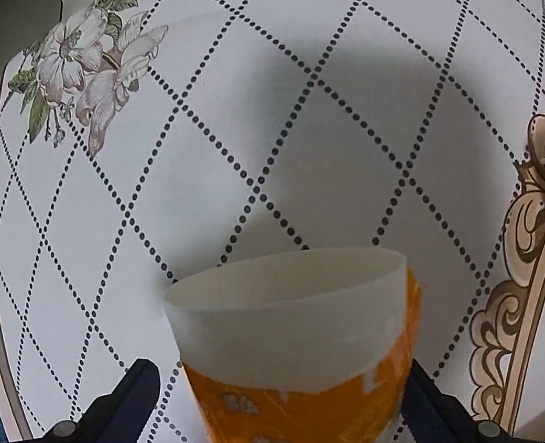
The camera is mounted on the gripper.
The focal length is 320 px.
Prompt: How far is the round table near (324, 151) from the surface at (506, 369)? Reply in plain English.
Response: roughly 5.3 inches

Prompt: The surface at (506, 369) and the surface at (77, 125): which of them is farther from the lens? Reply in plain English.
Response: That would be the surface at (77, 125).

Prompt: Depth of the round table near (324, 151) from the viewer? Reply in plain English.
Response: I'd estimate 5.3 inches.

